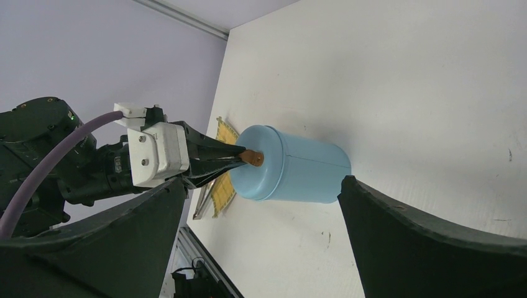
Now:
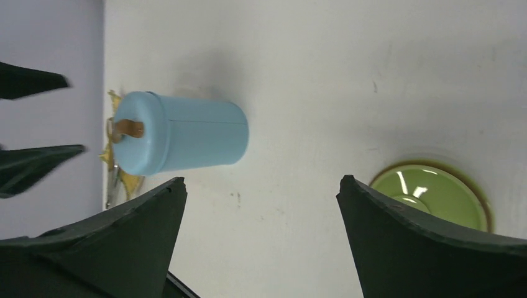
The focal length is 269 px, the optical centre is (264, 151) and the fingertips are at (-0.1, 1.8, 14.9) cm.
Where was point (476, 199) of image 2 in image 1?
out of view
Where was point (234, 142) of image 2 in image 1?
[335, 183]
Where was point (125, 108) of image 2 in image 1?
[246, 139]
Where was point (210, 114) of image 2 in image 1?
[319, 154]
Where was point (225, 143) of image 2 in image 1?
[327, 182]
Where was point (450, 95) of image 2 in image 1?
out of view
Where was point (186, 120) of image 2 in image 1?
[299, 157]
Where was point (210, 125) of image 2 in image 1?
[318, 165]
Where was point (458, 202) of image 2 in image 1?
out of view
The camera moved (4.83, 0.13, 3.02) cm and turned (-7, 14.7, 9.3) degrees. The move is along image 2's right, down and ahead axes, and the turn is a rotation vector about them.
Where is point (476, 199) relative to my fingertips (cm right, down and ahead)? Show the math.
In image 1: out of view, so can't triangulate
Depth ≈ 23.1 cm
Right of the camera ≈ 18.5 cm
Down from the camera ≈ 4.2 cm
Offset = (right, down, depth) - fingertips = (18.5, 4.2, 23.1) - (-0.1, 1.8, 14.9) = (18.6, 2.4, 8.2) cm
Is that point where the fingertips would close? no
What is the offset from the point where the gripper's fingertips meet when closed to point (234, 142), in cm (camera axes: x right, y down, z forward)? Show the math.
In image 1: (335, 183)
Lens distortion: small
With the camera's turn undone = (335, 183) rotated by (7, -14.7, -9.3) degrees = (266, 143)
Shift in x = 266 - 234 = 32 px
Pixels from centre = 266 - 264 = 2 px
Depth = (focal length × move right - pixels from centre × move ahead) / shift = (269 × 4.83 - 2 × 3.02) / 32 = (1299.27 - 6.04) / 32 = 1293.23 / 32 = 40.4 cm
Right of the camera = (x - centre x) × depth / focal length = (234 - 264) × 40.4 / 269 = -4.5 cm
Down from the camera = (y - centre y) × depth / focal length = (142 - 151) × 40.4 / 269 = -1.4 cm
Offset = (right, down, depth) - fingertips = (-4.5, -1.4, 40.4) - (-0.1, 1.8, 14.9) = (-4.4, -3.2, 25.5) cm
Is that point where the fingertips would close? no
